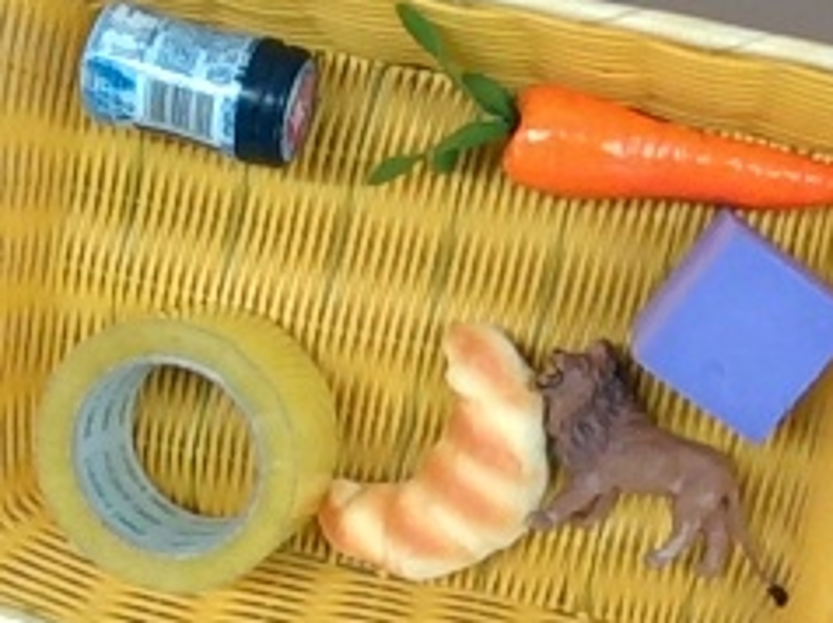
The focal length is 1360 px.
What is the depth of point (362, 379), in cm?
58.3
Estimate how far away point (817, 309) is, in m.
0.505
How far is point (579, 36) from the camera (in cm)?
49.5
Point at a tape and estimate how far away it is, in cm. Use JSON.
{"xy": [190, 453], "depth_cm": 59.5}
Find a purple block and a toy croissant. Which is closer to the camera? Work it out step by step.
Purple block: pixel (743, 327), depth: about 50.8 cm
Toy croissant: pixel (449, 481), depth: about 56.3 cm
Depths: 50.8 < 56.3
Closer: purple block
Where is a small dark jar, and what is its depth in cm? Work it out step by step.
Pixel: (197, 82)
Edges: (182, 142), (213, 27)
Apparent size = sqrt((213 - 182)^2 + (142 - 27)^2) = 119 px
True size: about 4.5 cm
Depth = focal length * true size / apparent size = 1360 * 4.5 / 119 = 51.4 cm
